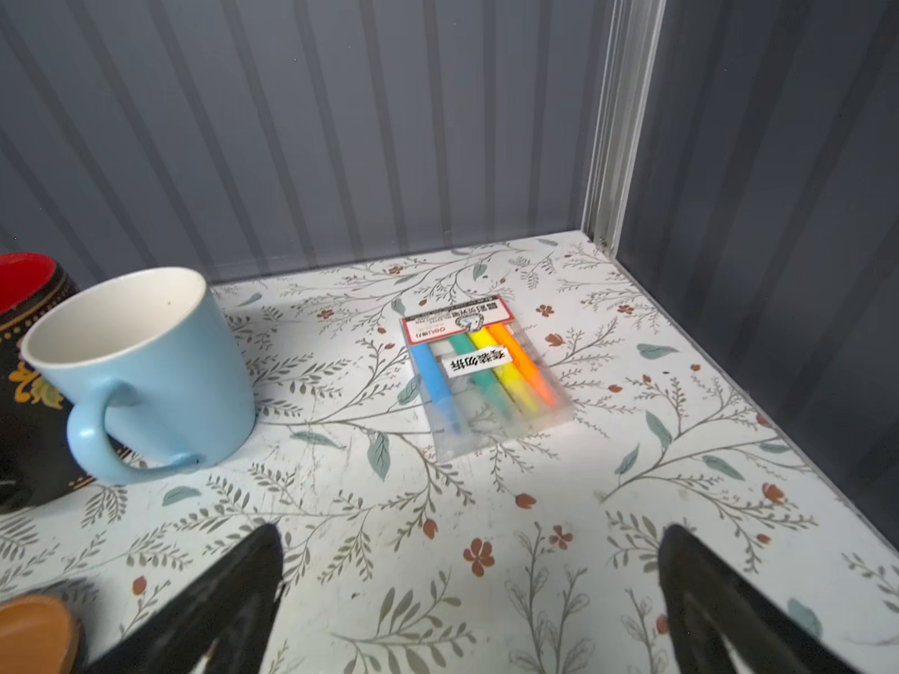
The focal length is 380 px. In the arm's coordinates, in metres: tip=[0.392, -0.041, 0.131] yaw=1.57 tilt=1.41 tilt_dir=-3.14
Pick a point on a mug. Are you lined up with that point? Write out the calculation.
Mug: pixel (136, 349)
Spot straight below the gripper: below the picture
Offset right in the picture: about -0.158 m
Offset up in the picture: about 0.096 m
Picture right, in the arm's axes = (cos(yaw), sin(yaw)) = (cos(1.57), sin(1.57)) = (0.001, 1.000)
Picture up, in the arm's axes = (-sin(yaw), cos(yaw)) = (-1.000, 0.001)
Move = offset right * picture right + offset up * picture up = -0.158 * (0.001, 1.000) + 0.096 * (-1.000, 0.001) = (-0.096, -0.158) m
New position = tip + move = (0.392, -0.041) + (-0.096, -0.158) = (0.296, -0.199) m
Distance to move = sqrt((-0.096)^2 + (-0.158)^2) = 0.185 m
Lined up (within 0.02 m)? 0.185 >= 0.02, so no
